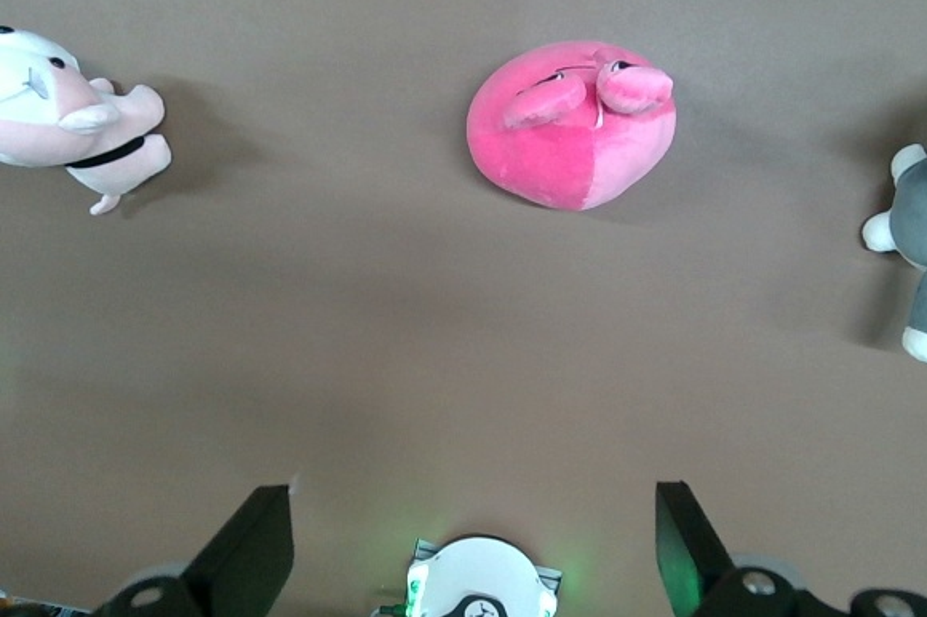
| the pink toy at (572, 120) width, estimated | 18.5 centimetres |
